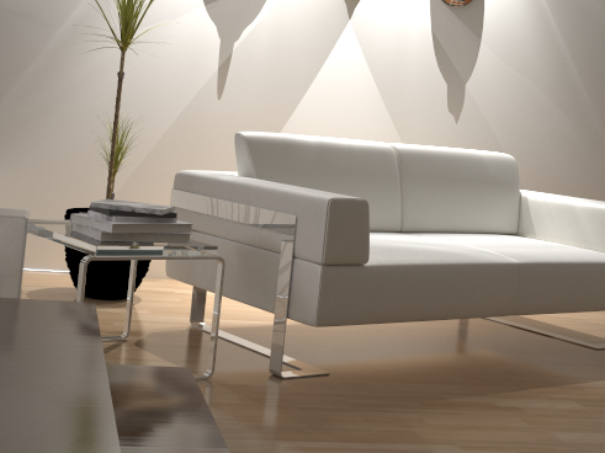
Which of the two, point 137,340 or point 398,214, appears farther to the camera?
point 398,214

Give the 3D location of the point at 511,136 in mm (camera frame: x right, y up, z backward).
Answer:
(1049, 454, -5364)

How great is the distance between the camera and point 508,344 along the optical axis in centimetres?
430

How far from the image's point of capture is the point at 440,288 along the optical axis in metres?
3.56

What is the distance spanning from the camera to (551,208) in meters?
4.56

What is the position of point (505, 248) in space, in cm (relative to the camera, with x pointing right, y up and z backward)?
(75, -8, -402)

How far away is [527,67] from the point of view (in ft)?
17.5

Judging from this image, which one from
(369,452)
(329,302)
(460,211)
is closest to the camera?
(369,452)

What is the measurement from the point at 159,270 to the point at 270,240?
1.71 metres

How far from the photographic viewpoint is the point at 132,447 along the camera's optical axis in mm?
2125

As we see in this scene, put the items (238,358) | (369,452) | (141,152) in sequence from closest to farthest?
(369,452), (238,358), (141,152)

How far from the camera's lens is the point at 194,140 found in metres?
5.02

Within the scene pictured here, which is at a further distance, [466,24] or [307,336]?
[466,24]

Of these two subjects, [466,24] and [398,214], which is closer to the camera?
[398,214]

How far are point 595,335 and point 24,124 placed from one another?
2.67m

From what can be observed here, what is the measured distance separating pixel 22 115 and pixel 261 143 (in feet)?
4.86

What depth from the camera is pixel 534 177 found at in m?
5.42

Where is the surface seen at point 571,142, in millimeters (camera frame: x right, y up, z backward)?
(1364, 428, -5436)

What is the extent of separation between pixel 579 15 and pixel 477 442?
3.09 meters

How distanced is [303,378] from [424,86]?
222 centimetres

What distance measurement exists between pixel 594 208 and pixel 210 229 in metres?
1.65

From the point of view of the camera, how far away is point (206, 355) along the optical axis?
11.9 ft

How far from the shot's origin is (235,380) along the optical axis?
3.32m
